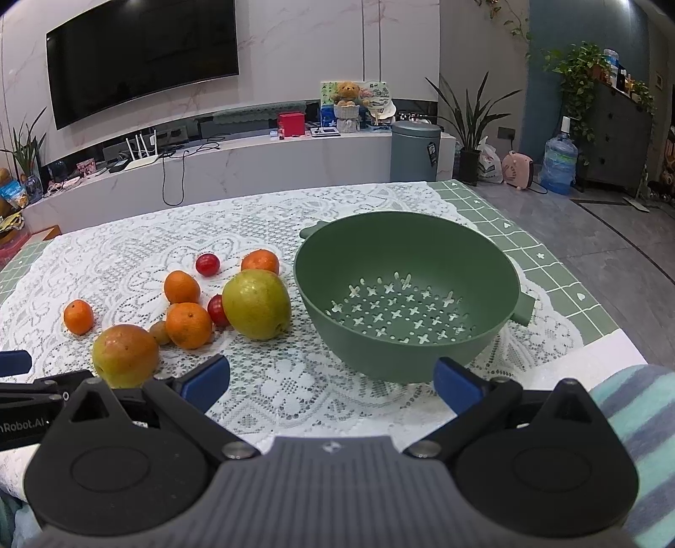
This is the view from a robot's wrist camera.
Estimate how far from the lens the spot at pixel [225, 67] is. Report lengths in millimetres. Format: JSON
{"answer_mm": 1320}

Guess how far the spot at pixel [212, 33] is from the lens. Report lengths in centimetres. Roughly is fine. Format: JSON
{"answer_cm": 118}

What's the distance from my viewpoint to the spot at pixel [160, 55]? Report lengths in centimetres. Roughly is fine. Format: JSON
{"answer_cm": 117}

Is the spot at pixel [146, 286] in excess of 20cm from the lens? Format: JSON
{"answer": true}

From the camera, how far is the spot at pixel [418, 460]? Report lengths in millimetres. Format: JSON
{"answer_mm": 51}

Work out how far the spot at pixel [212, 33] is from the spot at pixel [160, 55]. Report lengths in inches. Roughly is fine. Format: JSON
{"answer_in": 12}

